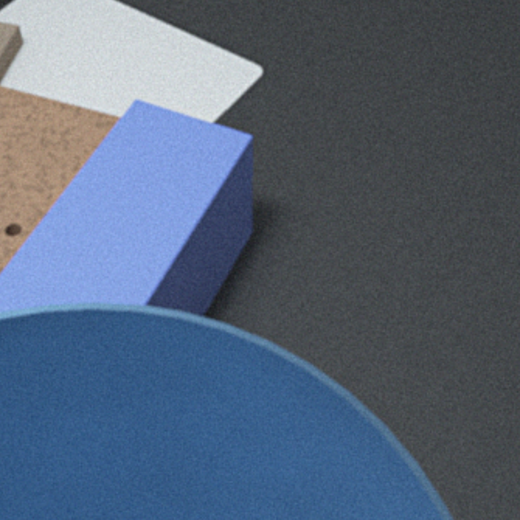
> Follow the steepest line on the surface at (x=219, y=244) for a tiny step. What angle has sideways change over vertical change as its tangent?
0°
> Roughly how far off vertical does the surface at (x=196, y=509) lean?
11°
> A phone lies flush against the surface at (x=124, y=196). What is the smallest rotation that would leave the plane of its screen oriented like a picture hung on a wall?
90°
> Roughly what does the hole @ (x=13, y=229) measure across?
1.0 centimeters
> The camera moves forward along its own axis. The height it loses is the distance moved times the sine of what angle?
52°
